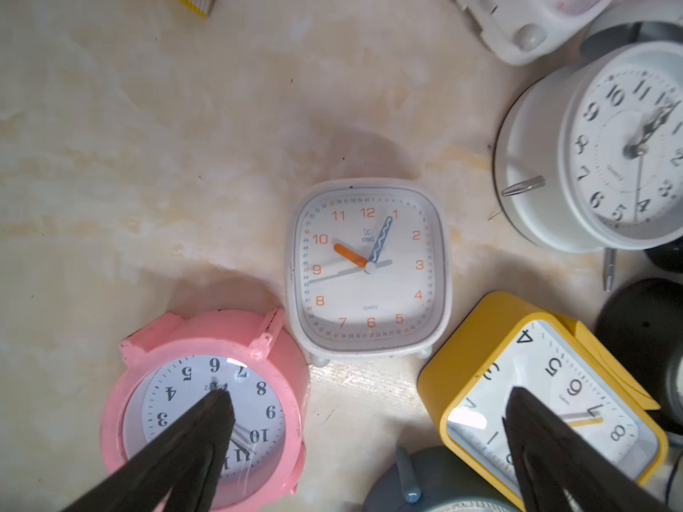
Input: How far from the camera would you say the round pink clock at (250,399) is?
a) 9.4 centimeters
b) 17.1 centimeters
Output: b
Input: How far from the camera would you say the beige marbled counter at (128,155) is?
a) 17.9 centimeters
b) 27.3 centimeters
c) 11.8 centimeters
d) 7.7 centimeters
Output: a
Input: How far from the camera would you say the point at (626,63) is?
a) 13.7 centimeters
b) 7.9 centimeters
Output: a
